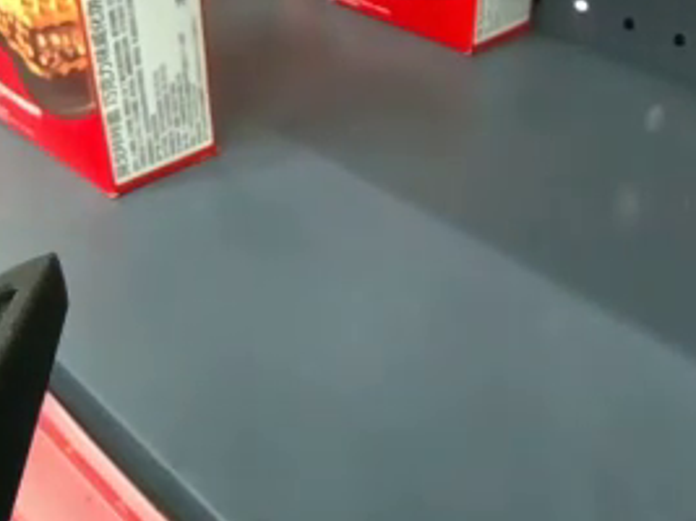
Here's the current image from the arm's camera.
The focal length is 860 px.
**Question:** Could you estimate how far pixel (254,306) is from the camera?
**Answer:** 9.2 inches

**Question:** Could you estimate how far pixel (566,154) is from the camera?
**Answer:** 11.6 inches

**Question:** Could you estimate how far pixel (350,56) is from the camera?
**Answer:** 14.1 inches

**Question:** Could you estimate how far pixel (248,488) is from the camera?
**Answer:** 7.4 inches

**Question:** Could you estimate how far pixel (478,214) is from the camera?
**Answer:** 10.5 inches

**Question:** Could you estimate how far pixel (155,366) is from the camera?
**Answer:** 8.5 inches

